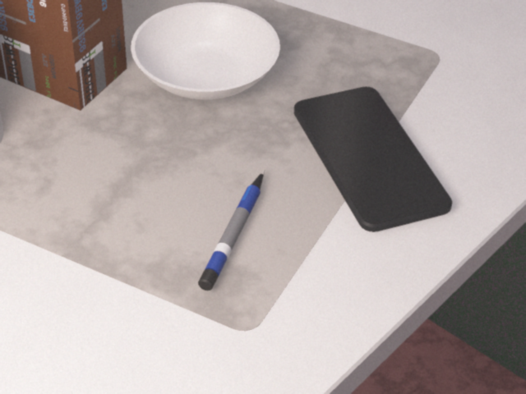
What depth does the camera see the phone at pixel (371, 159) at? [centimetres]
88.5 centimetres
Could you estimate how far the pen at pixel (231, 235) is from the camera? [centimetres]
82.1 centimetres
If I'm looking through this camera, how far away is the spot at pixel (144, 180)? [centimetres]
87.5 centimetres
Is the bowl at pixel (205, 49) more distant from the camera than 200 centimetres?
no
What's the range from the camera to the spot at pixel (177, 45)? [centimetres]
98.4 centimetres
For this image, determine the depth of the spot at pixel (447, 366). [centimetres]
194.3 centimetres
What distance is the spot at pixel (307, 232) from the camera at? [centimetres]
83.9 centimetres
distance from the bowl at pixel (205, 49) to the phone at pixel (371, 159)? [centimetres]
19.3 centimetres
